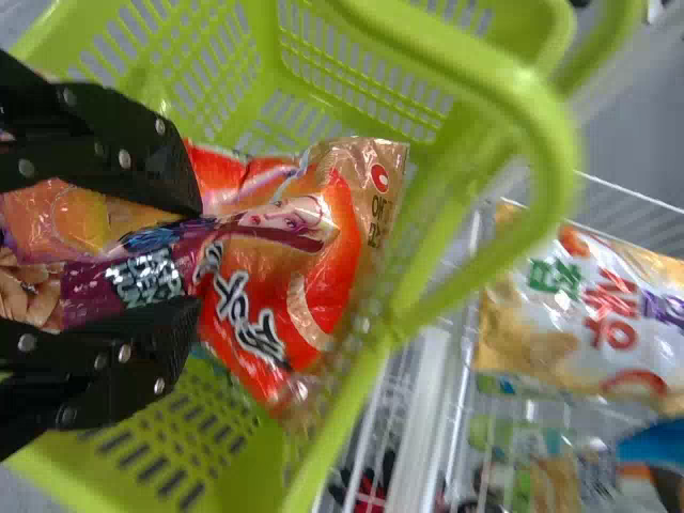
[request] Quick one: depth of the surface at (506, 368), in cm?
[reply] Somewhere near 38.6cm.
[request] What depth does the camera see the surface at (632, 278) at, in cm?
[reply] 40.5cm.
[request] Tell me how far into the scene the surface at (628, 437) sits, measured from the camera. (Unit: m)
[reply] 0.349m from the camera.
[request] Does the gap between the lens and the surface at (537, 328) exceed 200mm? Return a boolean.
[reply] true
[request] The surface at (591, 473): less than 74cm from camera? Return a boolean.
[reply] true
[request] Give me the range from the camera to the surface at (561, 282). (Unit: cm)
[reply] Maybe 40.1cm.
